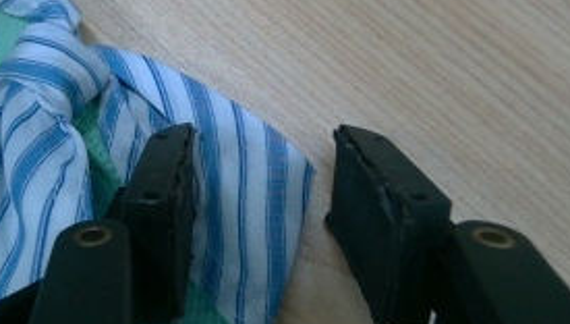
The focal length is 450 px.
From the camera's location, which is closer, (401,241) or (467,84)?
(401,241)

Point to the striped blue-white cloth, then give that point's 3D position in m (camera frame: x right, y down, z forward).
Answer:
(243, 173), at (-0.009, 0.002, 0.094)

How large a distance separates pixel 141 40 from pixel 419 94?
77 mm

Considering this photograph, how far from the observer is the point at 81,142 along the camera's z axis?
0.276ft

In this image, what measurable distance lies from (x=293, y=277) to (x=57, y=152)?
0.202ft

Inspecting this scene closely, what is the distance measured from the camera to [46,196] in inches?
3.22

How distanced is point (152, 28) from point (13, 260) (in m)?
0.07

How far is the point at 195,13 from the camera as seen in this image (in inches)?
4.90

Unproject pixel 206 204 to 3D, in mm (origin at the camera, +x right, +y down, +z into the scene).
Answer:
(-17, 9, 94)

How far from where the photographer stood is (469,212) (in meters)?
0.12

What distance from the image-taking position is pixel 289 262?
0.11 metres

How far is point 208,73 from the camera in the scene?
0.12 m

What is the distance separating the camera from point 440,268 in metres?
0.07

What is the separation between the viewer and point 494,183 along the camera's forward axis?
4.66 inches

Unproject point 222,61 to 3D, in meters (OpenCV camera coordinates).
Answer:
(-0.017, -0.028, 0.122)

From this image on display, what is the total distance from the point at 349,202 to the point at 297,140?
33 millimetres

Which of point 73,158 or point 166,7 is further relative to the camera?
point 166,7

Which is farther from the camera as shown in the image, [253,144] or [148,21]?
[148,21]
